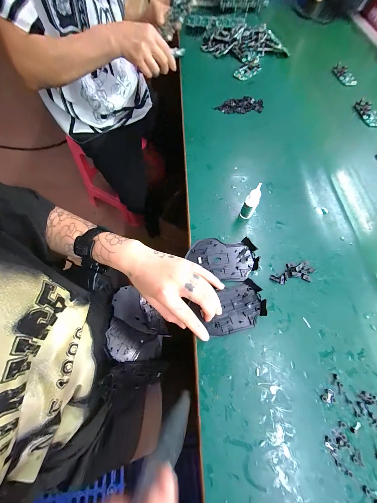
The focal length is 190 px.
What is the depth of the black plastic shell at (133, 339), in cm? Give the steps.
Opposite edges: (105, 338), (162, 338)
True span ≈ 9.7 cm
Span in pixels = 162 - 105 = 57 px
Distance from the camera = focal length * true span / span in pixels = 190 * 9.7 / 57 = 32.3 cm
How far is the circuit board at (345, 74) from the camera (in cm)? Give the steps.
Opposite edges: (336, 64), (352, 86)
True span ≈ 8.3 cm
Span in pixels = sqrt((352 - 336)^2 + (86 - 64)^2) = 27 px
Distance from the camera = focal length * true span / span in pixels = 190 * 8.3 / 27 = 58.4 cm
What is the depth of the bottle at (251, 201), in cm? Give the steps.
Opposite edges: (261, 183), (243, 219)
True span ≈ 6.8 cm
Span in pixels = sqrt((261 - 243)^2 + (219 - 183)^2) = 40 px
Distance from the camera = focal length * true span / span in pixels = 190 * 6.8 / 40 = 32.3 cm
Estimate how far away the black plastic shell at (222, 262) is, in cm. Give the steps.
Opposite edges: (185, 259), (259, 257)
True span ≈ 12.0 cm
Span in pixels = sqrt((259 - 185)^2 + (259 - 257)^2) = 74 px
Distance from the camera = focal length * true span / span in pixels = 190 * 12.0 / 74 = 30.8 cm
